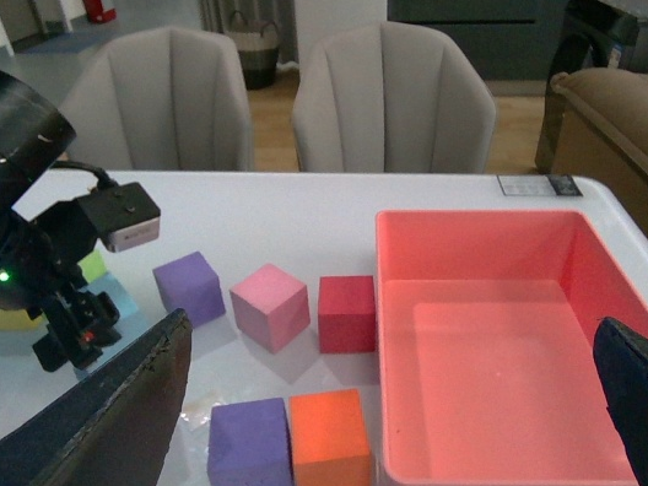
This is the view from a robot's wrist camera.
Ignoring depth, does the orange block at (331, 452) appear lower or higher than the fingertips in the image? lower
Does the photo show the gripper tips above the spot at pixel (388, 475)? yes
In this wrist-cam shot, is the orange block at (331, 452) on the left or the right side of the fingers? left
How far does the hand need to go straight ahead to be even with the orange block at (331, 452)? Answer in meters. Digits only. 0.157
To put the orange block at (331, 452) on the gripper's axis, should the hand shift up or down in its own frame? down
